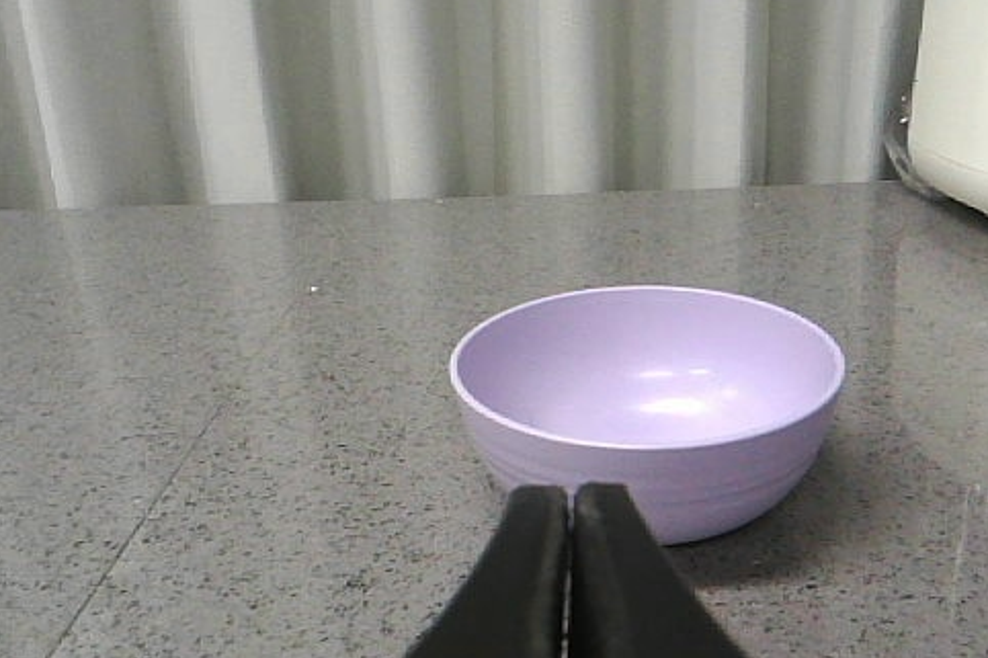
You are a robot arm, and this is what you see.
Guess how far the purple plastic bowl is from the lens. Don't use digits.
Thirty-nine centimetres.

